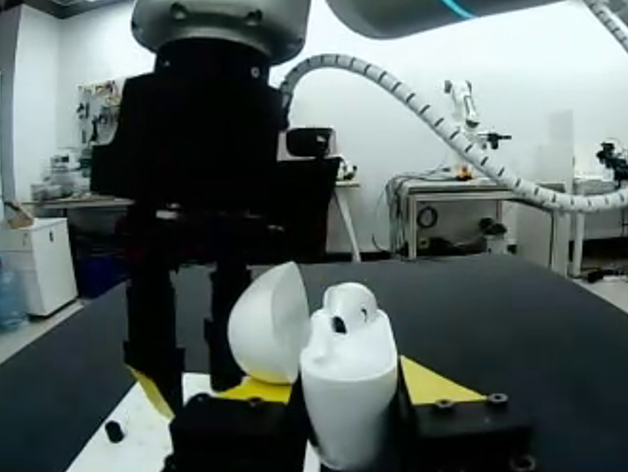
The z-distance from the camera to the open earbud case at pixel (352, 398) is 0.10 m.
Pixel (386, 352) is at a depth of 0.11 m.
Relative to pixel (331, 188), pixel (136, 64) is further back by 0.82 m.
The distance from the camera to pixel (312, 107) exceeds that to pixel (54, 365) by 2.62 m.
